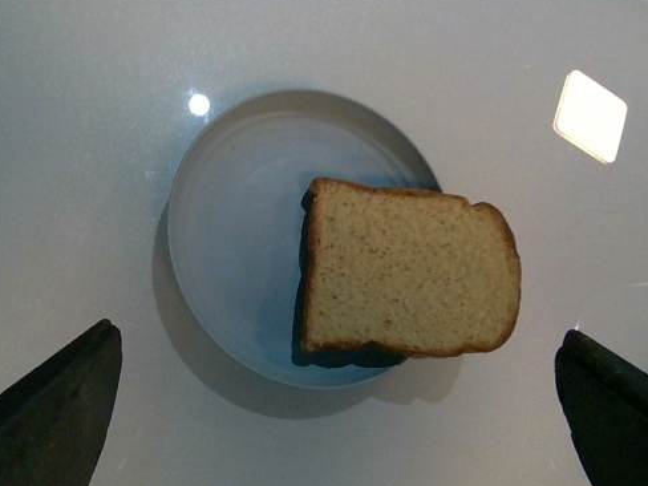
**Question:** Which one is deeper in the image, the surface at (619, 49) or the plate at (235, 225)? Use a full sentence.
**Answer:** Looking at the plate at (235, 225) and the surface at (619, 49), the one further back is the surface at (619, 49).

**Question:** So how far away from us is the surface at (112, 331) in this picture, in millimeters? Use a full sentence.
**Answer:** The surface at (112, 331) has a depth from the camera of 94mm.

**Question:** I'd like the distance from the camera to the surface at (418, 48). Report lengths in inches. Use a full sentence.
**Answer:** Seen from the camera, the surface at (418, 48) lies at a depth of 17.6in.

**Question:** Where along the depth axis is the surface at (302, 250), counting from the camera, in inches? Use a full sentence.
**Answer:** The camera is separated from the surface at (302, 250) by 13.8in.

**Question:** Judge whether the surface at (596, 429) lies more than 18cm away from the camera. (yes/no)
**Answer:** no

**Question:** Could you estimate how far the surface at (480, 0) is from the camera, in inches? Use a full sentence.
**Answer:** The surface at (480, 0) sits 19.1in from the camera.

